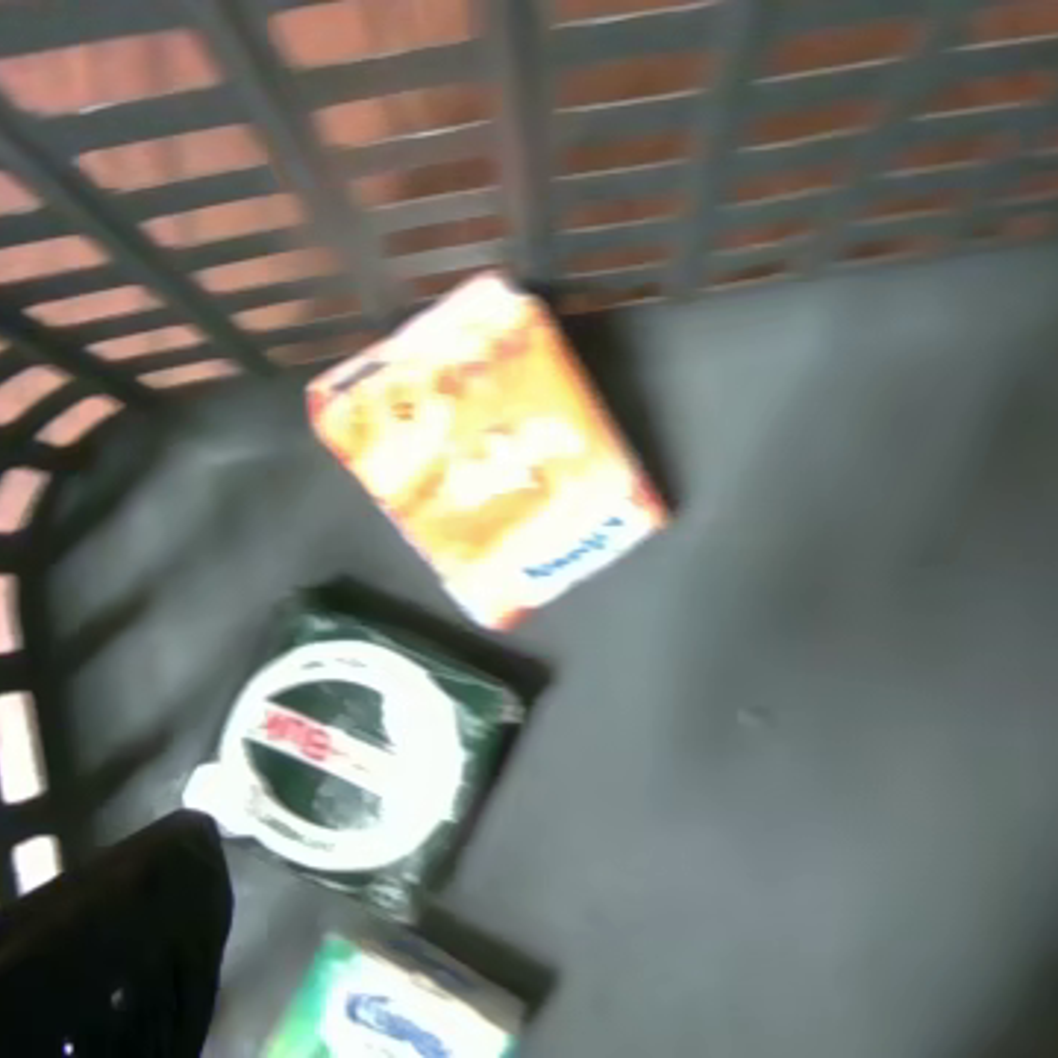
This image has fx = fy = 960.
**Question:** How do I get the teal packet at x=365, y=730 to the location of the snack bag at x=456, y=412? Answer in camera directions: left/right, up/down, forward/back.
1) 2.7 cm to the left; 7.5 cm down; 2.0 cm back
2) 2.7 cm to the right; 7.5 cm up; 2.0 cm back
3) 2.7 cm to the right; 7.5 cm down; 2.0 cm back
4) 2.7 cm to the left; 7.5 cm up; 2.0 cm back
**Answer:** 2

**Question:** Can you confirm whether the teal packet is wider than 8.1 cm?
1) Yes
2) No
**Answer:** 2

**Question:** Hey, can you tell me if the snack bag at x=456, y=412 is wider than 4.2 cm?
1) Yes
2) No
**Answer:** 1

